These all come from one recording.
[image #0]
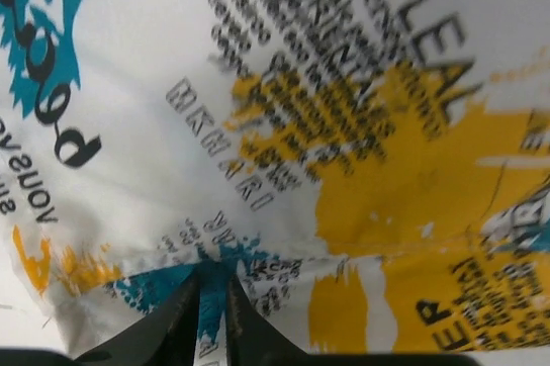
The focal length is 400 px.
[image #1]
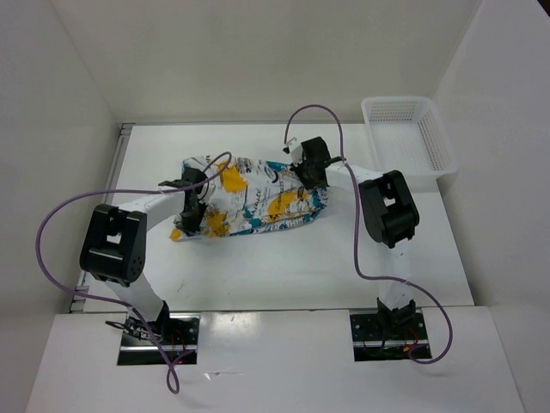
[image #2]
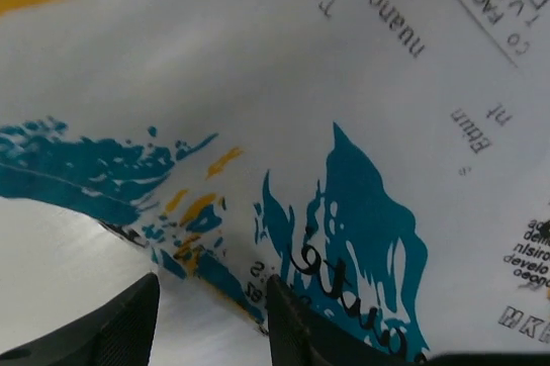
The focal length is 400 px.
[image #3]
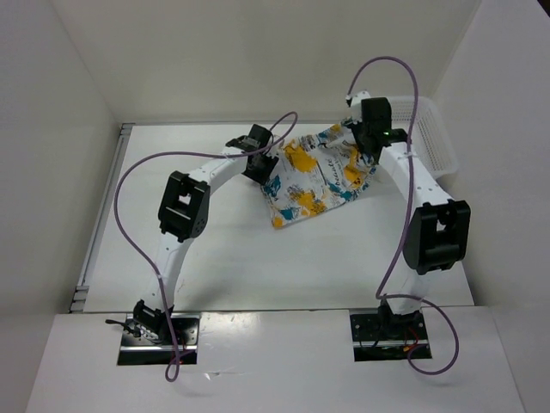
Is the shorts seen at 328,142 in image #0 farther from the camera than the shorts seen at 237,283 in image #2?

no

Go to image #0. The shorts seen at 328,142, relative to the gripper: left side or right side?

right

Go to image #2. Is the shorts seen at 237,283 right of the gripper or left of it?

right

